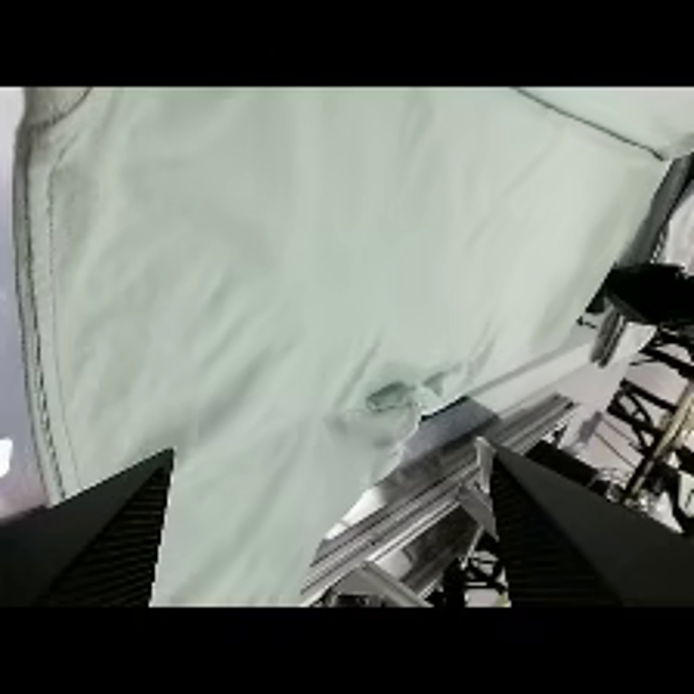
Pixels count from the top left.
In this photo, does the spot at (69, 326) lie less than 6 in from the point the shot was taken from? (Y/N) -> N
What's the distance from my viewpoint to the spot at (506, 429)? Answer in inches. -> ~29.5 in
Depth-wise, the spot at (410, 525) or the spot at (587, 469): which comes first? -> The spot at (410, 525)
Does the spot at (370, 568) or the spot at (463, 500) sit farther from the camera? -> The spot at (463, 500)
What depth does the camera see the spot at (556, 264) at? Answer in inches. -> ~23.5 in
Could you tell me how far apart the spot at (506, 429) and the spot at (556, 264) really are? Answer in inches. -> ~8.3 in
